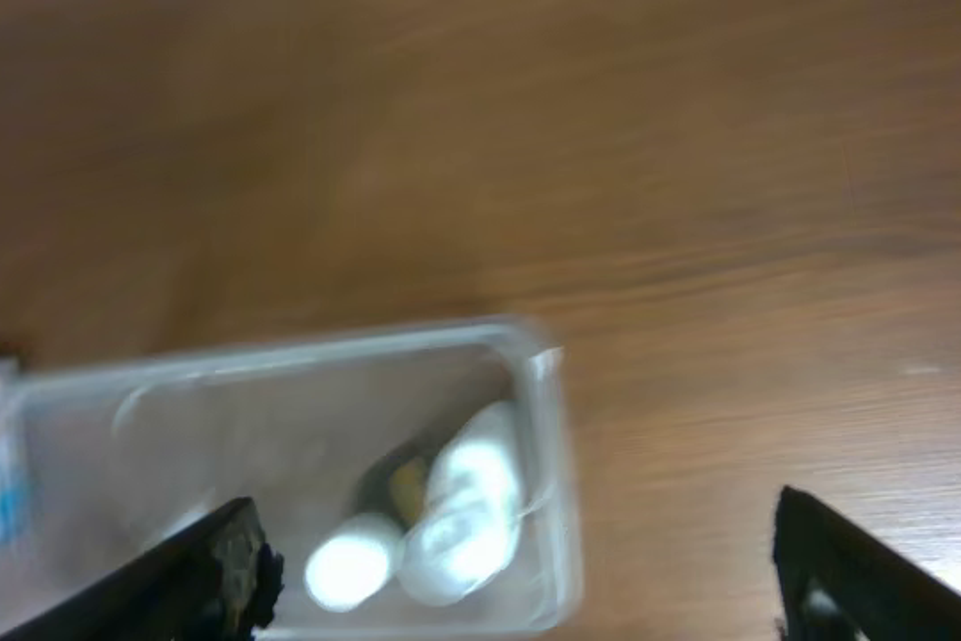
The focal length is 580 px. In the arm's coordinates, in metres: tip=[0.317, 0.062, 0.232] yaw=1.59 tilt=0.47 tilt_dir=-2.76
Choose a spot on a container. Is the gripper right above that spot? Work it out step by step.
Container: at (166, 435)
Going straight down, the gripper lands at: (571, 381)
Error right in the image ≈ -0.269 m
Error up in the image ≈ -0.042 m
Image right, in the arm's axes = (cos(yaw), sin(yaw)) = (cos(1.59), sin(1.59)) = (-0.019, 1.000)
Image up, in the arm's axes = (-sin(yaw), cos(yaw)) = (-1.000, -0.019)
Move = error right · image right + error up · image up = -0.269 · (-0.019, 1.000) + (-0.042) · (-1.000, -0.019) = (0.047, -0.268) m
Goal = tip + move = (0.317, 0.062) + (0.047, -0.268) = (0.364, -0.206) m
Length of the move = √(0.047² + (-0.268)²) = 0.272 m
Lined up (within 0.02 m)? 0.272 ≥ 0.02, so no
